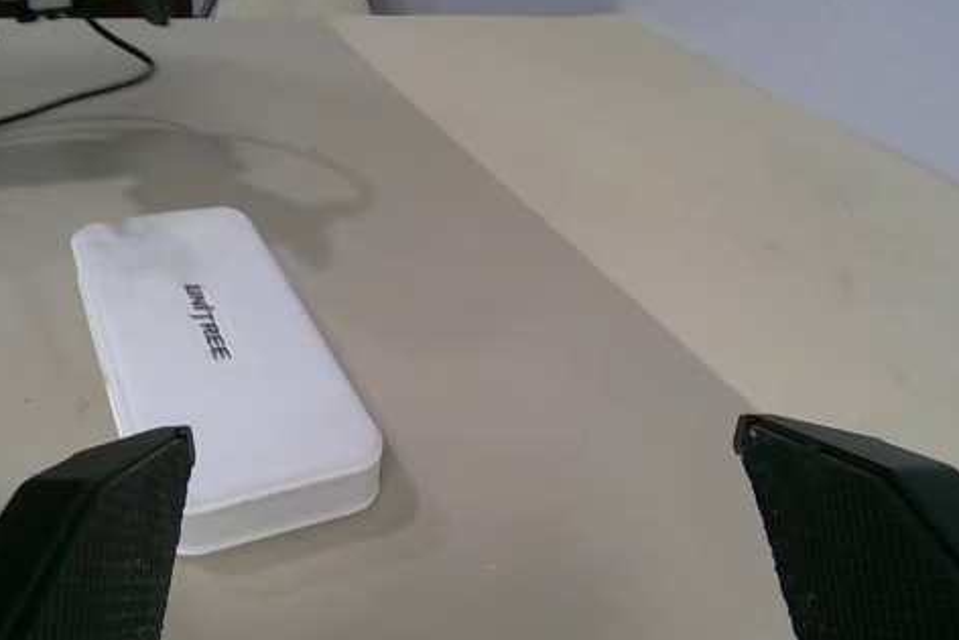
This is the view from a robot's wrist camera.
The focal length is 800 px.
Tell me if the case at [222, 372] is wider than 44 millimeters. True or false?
True

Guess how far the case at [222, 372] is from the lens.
11.4 inches

